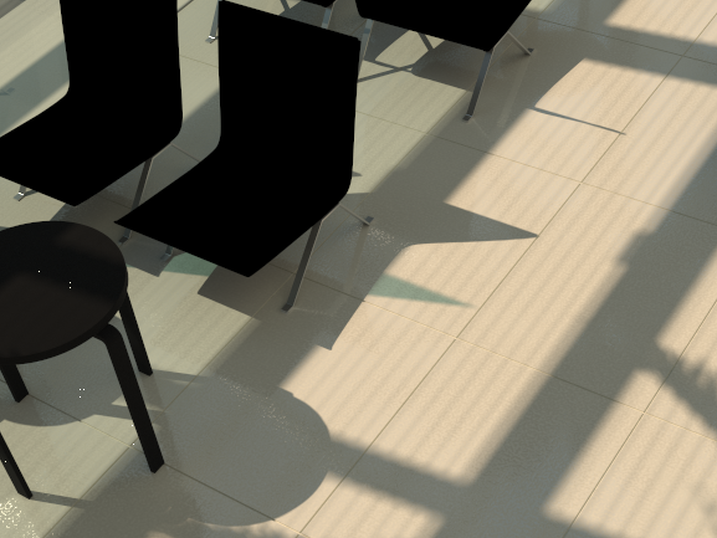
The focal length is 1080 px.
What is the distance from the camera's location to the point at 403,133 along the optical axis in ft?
18.3

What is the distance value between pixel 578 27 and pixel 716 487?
3045 mm

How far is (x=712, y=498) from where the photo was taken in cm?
383

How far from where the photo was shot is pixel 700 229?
4.91 m

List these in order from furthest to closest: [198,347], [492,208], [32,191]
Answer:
1. [32,191]
2. [492,208]
3. [198,347]

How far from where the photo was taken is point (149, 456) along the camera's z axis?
4.02 meters

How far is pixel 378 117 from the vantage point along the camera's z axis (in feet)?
18.7

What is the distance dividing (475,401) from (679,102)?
216 centimetres

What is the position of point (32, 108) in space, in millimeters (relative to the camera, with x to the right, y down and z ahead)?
(-1677, -803, 5832)

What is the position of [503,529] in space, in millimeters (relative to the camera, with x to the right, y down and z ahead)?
(522, 918, 3785)

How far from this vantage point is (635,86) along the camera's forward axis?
5.72 meters

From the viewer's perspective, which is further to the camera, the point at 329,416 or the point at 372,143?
the point at 372,143

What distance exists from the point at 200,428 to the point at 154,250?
1124mm

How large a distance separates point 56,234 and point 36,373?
84 cm

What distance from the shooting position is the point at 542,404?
13.8ft

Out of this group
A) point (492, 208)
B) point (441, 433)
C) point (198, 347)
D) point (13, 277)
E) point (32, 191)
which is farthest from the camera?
point (32, 191)

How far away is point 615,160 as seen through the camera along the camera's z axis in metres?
5.30

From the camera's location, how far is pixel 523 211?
5.08m

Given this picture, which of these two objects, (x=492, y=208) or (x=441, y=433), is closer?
(x=441, y=433)

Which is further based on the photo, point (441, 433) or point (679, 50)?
point (679, 50)

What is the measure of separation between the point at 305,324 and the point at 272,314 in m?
0.16

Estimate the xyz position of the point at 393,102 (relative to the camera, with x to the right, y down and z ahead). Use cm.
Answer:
(17, -81, 578)

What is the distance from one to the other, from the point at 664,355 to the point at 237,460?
5.70 feet
